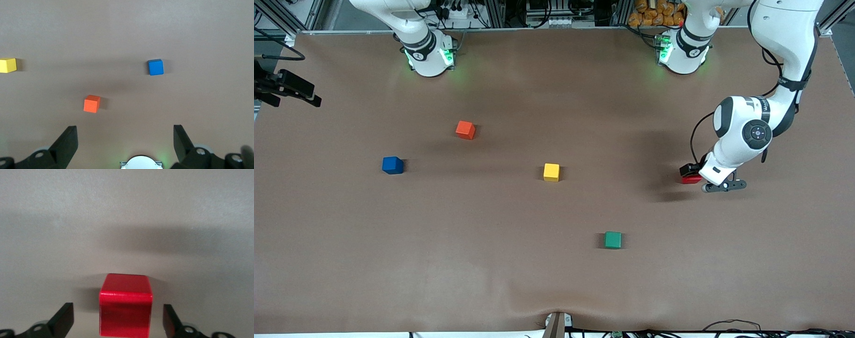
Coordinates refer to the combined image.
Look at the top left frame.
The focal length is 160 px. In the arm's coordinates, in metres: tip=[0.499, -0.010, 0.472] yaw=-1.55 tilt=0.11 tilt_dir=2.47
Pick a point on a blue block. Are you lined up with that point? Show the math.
Blue block: at (155, 66)
Spot straight below the gripper: (141, 58)
Error right in the image ≈ 0.054 m
Error up in the image ≈ -0.021 m
Image right, in the arm's axes = (cos(yaw), sin(yaw)) = (cos(-1.55), sin(-1.55)) = (0.021, -1.000)
Image up, in the arm's axes = (-sin(yaw), cos(yaw)) = (1.000, 0.021)
Move = error right · image right + error up · image up = 0.054 · (0.021, -1.000) + (-0.021) · (1.000, 0.021) = (-0.020, -0.054) m
Goal = tip + move = (0.499, -0.010) + (-0.020, -0.054) = (0.479, -0.064) m
Length of the move = √((-0.020)² + (-0.054)²) = 0.058 m
Lined up (within 0.02 m)? 0.058 ≥ 0.02, so no
